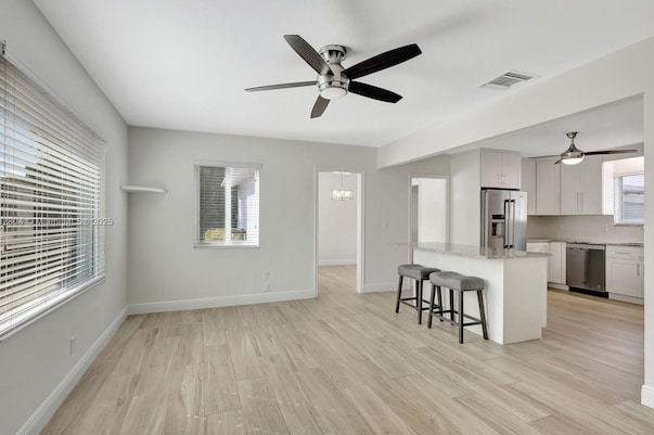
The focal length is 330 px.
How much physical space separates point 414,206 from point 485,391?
587cm

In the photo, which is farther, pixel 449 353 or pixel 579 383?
pixel 449 353

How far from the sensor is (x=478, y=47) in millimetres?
2396

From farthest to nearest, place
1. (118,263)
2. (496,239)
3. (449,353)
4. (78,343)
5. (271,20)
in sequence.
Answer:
1. (496,239)
2. (118,263)
3. (449,353)
4. (78,343)
5. (271,20)

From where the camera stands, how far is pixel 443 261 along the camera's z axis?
14.4 feet

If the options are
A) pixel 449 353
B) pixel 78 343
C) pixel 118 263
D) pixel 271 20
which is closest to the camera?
pixel 271 20

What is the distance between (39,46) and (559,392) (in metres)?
4.26

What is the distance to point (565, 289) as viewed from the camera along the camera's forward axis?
6152mm

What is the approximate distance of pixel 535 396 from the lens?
2.40m

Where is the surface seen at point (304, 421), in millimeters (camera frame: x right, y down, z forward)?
(-148, 1313, 2075)

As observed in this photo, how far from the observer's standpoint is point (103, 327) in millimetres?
3248

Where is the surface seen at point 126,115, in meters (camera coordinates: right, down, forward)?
(-2.45, -1.24, 3.94)

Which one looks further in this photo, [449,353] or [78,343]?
[449,353]

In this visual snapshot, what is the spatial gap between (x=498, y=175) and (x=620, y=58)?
3390 mm

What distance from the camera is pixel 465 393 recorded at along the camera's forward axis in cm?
243

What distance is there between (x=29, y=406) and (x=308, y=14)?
9.33ft

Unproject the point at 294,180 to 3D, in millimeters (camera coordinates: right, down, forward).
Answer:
(-522, -586, 5196)

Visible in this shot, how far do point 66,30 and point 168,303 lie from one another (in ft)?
11.2

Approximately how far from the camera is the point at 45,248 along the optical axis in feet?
6.94

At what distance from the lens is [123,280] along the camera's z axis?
13.5 feet

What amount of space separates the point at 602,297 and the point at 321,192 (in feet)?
21.3

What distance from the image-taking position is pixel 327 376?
2.67 meters

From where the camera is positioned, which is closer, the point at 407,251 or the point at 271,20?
the point at 271,20
